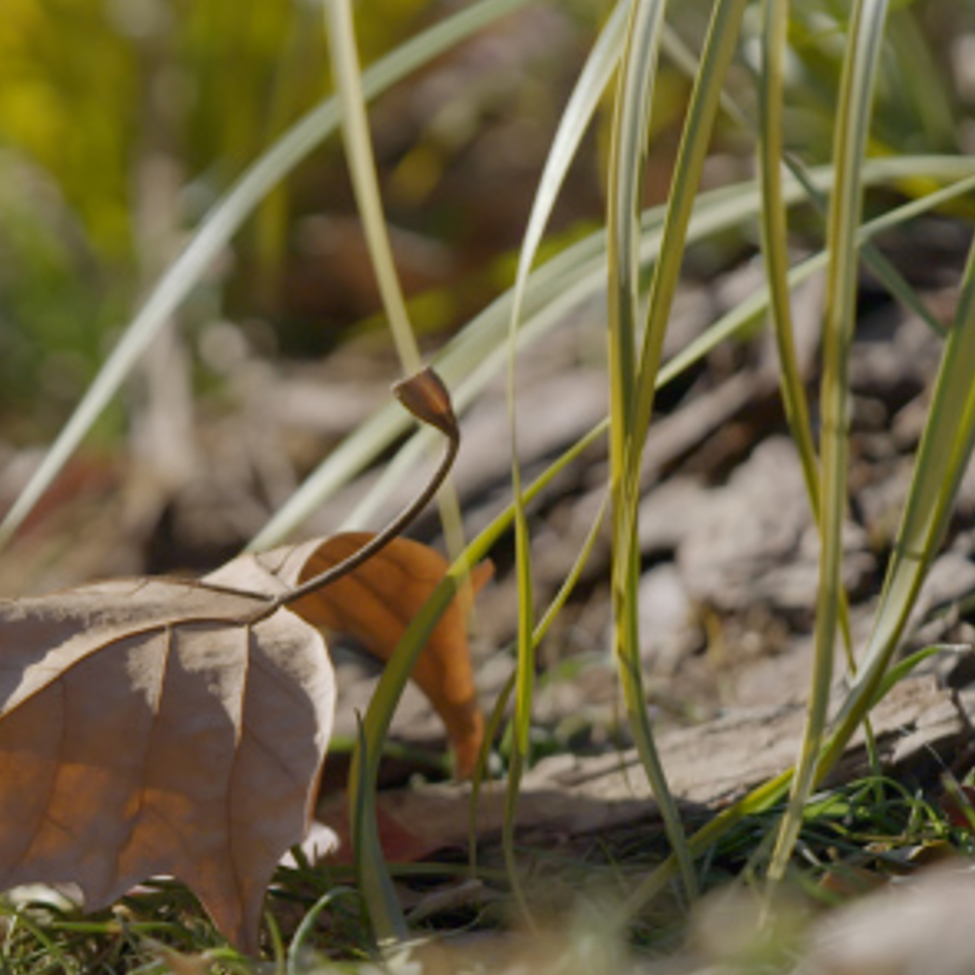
Of the fallen leaf at column 689, row 765 and the leaf stem at column 424, row 411, which one is farther from the camera?
=> the fallen leaf
What's the as-the-crow-flies distance from the leaf stem at column 424, row 411 to the fallen leaf at column 689, row 765, in mm?
=> 90 millimetres
Any idea how wide the leaf stem at column 424, row 411 is, in mm?
=> 2 millimetres
